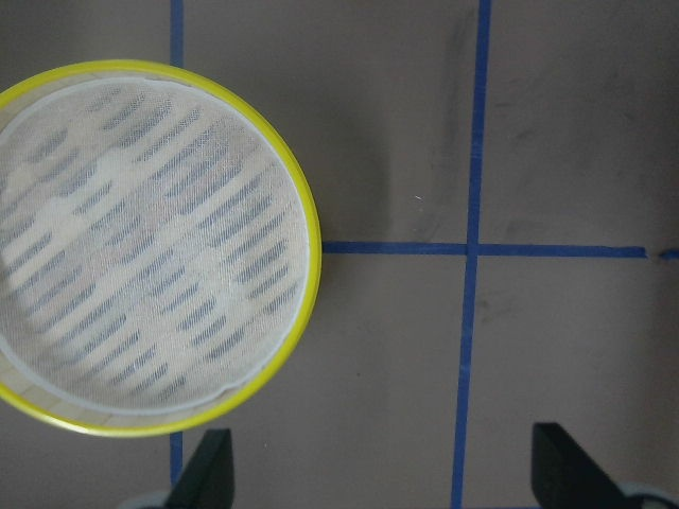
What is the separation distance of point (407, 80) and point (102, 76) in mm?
223

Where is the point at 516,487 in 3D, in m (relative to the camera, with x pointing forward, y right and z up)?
(0.435, 0.151, -0.210)

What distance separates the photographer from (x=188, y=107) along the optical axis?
29.5cm

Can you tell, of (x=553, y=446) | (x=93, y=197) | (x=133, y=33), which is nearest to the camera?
(x=553, y=446)

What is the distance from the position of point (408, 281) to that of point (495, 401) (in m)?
0.132

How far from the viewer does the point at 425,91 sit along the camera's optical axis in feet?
1.291

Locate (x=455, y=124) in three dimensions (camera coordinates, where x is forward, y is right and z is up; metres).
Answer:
(0.398, 0.089, 0.103)

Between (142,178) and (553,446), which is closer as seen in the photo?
(553,446)

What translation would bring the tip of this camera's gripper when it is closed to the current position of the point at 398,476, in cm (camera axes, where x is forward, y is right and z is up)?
(26.7, 3.5, -13.6)

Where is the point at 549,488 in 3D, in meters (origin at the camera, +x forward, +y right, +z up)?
(0.134, 0.056, -0.065)

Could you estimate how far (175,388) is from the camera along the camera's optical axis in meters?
0.317

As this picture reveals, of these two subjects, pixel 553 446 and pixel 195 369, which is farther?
pixel 195 369

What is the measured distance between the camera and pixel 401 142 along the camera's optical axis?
1.301 ft

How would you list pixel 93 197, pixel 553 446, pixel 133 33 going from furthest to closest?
pixel 133 33
pixel 93 197
pixel 553 446

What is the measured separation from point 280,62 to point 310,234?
17.8 centimetres

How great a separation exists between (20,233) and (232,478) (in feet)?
0.790

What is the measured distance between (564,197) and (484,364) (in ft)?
0.513

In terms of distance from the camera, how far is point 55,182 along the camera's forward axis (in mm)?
300

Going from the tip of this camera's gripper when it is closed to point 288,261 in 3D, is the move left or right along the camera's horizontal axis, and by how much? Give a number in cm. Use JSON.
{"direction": "left", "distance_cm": 4.8}

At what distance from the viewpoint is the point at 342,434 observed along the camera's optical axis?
0.419 metres

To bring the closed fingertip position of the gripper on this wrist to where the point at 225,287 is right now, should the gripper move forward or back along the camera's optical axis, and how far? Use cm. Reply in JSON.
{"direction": "forward", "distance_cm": 15.3}

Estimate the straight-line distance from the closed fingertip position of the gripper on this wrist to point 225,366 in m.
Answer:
0.182

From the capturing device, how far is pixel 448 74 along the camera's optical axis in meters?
0.393

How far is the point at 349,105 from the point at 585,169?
203 millimetres

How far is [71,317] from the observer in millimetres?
309

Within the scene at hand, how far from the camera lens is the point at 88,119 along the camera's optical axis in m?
0.294
